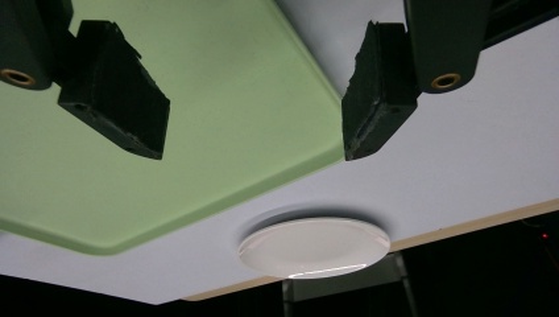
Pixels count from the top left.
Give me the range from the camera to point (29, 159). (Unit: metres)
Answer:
0.246 metres
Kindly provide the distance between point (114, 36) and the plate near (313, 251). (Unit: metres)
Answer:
0.396 metres
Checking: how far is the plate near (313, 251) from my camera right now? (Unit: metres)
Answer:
0.422 metres
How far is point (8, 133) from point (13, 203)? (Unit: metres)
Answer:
0.121 metres
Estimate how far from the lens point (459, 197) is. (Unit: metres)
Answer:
0.325 metres
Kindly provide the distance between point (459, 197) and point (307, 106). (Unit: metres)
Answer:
0.233 metres
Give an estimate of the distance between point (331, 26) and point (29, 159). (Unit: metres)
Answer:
0.270 metres
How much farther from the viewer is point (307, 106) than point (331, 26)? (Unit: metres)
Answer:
0.041 metres
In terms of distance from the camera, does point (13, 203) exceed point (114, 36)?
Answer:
yes
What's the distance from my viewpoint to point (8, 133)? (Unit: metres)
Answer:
0.222 metres
